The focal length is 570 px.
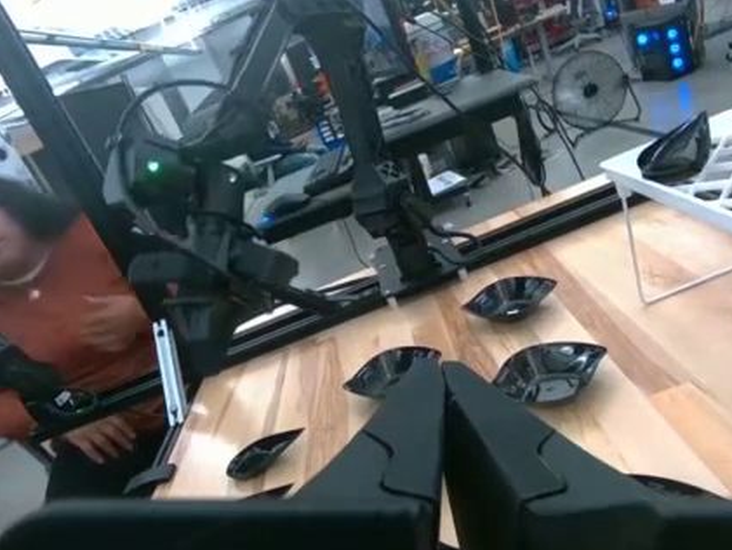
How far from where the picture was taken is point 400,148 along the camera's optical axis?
4.582 feet

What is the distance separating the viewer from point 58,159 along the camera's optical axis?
0.708 meters

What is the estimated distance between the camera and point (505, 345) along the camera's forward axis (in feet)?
2.023

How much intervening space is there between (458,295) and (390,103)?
1.118 meters

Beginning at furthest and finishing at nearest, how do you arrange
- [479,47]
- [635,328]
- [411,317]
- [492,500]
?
[479,47], [411,317], [635,328], [492,500]

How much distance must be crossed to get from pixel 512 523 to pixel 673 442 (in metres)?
0.398

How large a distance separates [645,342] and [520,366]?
0.389ft

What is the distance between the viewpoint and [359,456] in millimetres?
67

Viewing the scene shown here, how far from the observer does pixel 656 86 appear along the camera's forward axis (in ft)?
13.433

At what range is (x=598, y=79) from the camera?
364.8cm

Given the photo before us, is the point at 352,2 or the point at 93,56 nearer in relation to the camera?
the point at 352,2

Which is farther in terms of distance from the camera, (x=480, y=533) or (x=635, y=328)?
(x=635, y=328)

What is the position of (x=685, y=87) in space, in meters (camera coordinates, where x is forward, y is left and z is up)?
(3.825, -2.221, 1.297)

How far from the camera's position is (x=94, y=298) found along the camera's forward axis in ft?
3.194

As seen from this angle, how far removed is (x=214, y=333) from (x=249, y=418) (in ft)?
0.625

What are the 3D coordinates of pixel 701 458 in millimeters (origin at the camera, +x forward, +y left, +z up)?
(370, -229, -125)

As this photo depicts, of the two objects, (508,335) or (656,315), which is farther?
(508,335)

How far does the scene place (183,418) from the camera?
0.783m

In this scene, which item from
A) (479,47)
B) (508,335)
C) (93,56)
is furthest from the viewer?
(93,56)

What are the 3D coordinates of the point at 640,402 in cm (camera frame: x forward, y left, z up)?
(44.6, -22.3, -10.4)

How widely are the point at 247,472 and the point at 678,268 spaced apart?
1.693 feet

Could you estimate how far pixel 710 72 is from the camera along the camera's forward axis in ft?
12.863

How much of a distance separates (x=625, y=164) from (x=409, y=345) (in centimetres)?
33.6
